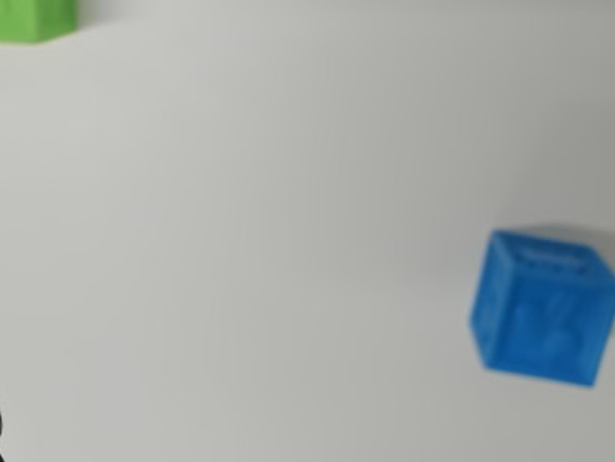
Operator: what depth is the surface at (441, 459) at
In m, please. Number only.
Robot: 0.469
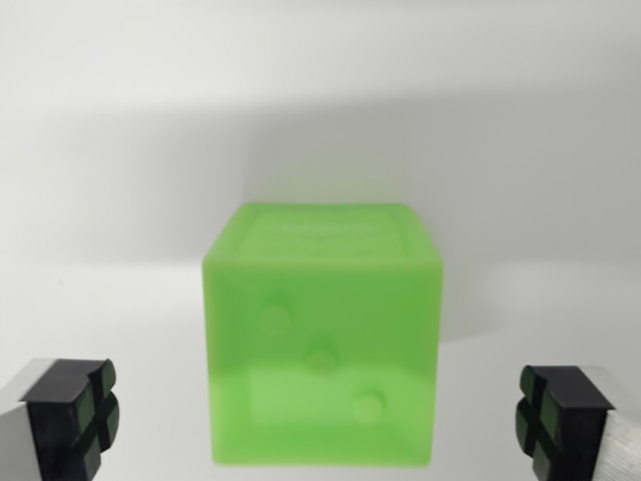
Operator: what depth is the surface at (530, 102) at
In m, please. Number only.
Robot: 0.151
